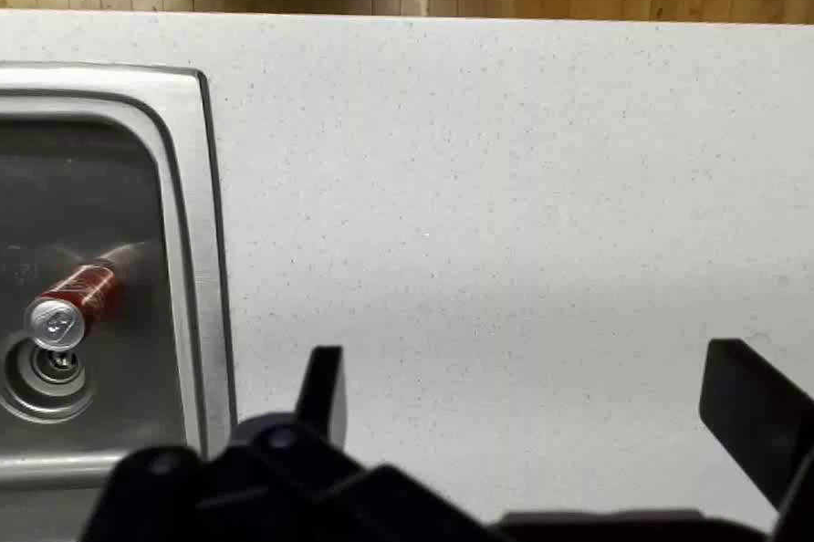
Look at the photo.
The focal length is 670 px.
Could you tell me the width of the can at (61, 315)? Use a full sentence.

A gripper closing on the can at (61, 315) needs an opening of about 5.5 centimeters.

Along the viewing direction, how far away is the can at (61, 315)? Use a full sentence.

The distance from the camera to the can at (61, 315) is 61.6 centimeters.

